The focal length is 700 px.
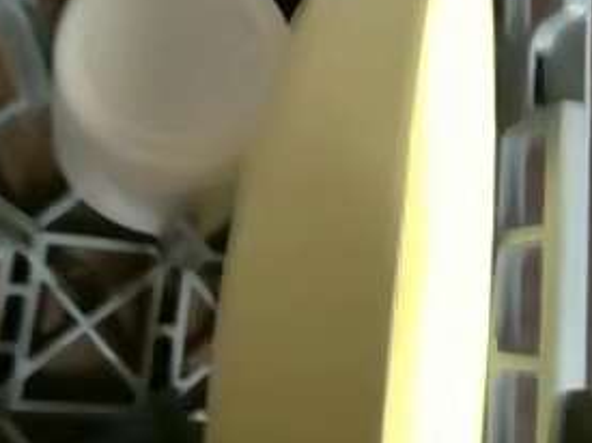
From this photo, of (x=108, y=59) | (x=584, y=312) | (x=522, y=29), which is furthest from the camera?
(x=522, y=29)

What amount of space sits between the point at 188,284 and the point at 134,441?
0.562 ft

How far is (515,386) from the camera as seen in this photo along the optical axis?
0.699ft

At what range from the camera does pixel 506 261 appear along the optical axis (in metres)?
0.23

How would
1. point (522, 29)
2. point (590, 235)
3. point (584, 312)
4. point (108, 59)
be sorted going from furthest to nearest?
point (590, 235) → point (522, 29) → point (584, 312) → point (108, 59)

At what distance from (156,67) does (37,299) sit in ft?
0.37

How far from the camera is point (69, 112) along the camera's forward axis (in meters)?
0.17

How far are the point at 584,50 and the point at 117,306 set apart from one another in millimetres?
174

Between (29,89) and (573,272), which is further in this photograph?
(29,89)

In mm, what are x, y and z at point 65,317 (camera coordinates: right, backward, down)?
(-77, -246, 32)

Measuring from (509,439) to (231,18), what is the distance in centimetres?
15.0

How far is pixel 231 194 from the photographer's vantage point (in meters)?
0.18

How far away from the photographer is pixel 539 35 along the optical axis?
0.708 feet

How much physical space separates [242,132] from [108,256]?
4.07 inches

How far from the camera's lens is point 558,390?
188 millimetres

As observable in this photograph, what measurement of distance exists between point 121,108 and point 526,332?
0.13 m

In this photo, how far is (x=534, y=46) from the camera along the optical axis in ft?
0.72

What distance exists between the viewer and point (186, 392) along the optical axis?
0.821 feet

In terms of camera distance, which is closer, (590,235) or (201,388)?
(201,388)

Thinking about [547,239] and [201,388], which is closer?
[547,239]

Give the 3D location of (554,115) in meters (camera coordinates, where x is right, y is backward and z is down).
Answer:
(0.078, -0.204, -0.032)

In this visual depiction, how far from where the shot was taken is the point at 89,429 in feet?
0.81

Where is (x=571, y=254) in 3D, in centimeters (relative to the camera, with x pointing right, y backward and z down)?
(7.9, -19.5, 1.0)
